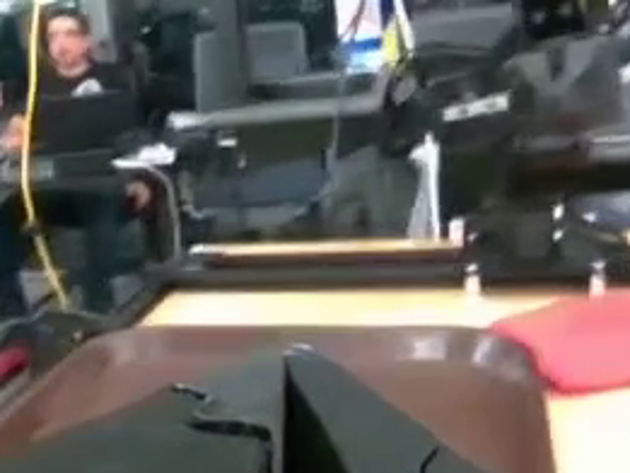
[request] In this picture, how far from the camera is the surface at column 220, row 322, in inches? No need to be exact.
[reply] It's 29 inches away.
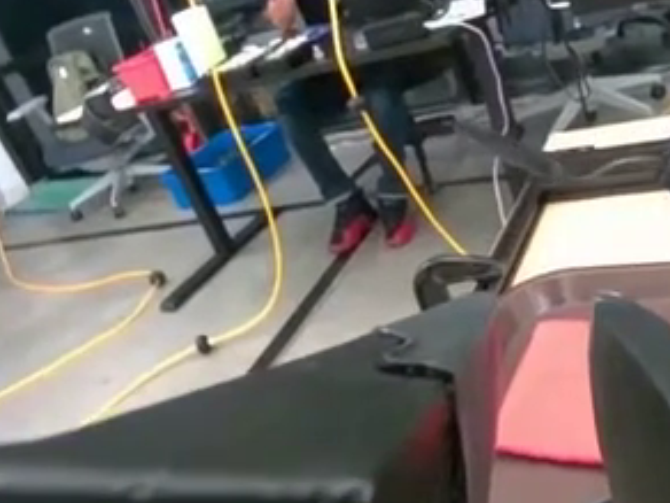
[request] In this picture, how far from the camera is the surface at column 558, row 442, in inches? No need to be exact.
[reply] It's 17 inches away.
